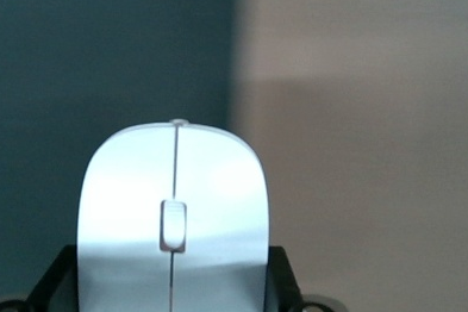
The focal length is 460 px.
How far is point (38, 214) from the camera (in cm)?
25.3
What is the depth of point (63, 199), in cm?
24.9
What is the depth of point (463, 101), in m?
0.23
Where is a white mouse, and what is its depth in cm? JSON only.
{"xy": [175, 207], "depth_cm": 13.0}
